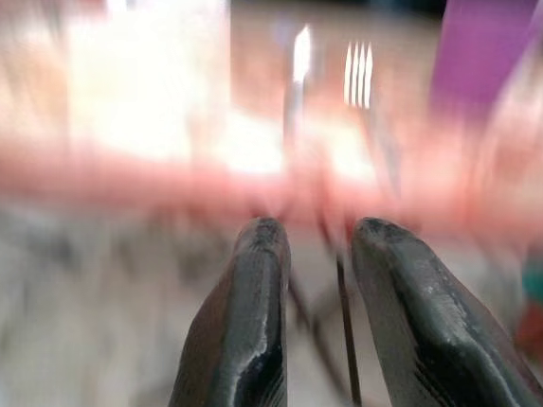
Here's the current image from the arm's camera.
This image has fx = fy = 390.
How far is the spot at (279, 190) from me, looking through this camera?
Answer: 0.221 m
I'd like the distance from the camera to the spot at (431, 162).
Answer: 0.232 m
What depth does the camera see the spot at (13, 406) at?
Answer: 0.790 m
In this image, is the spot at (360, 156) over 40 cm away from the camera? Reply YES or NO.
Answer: NO
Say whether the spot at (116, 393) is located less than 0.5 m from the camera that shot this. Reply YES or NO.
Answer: NO
